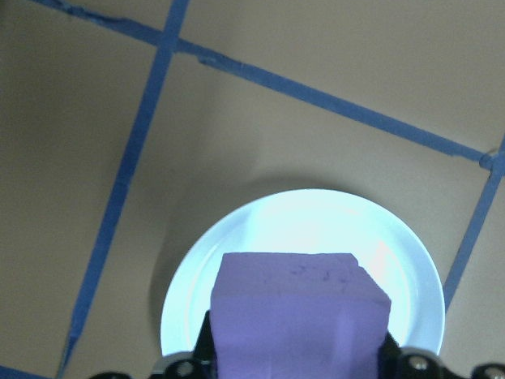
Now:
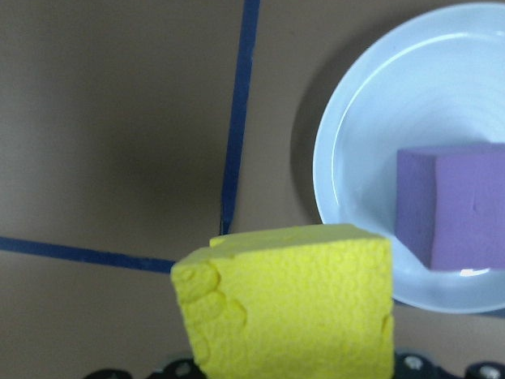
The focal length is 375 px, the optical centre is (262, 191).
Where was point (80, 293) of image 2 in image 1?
out of view
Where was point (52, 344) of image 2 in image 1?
out of view
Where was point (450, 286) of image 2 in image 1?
out of view
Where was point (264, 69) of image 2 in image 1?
[140, 203]
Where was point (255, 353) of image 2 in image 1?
out of view
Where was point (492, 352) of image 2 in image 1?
out of view
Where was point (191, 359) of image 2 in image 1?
on the gripper
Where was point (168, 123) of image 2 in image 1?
[28, 236]
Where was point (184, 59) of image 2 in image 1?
[58, 177]
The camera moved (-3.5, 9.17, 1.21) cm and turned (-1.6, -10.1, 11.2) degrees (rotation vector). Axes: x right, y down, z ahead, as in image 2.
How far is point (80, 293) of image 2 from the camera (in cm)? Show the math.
In image 1: out of view, so can't triangulate
Estimated depth ≈ 27.2 cm
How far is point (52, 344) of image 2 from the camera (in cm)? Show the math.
In image 1: out of view, so can't triangulate
Estimated depth ≈ 28.0 cm
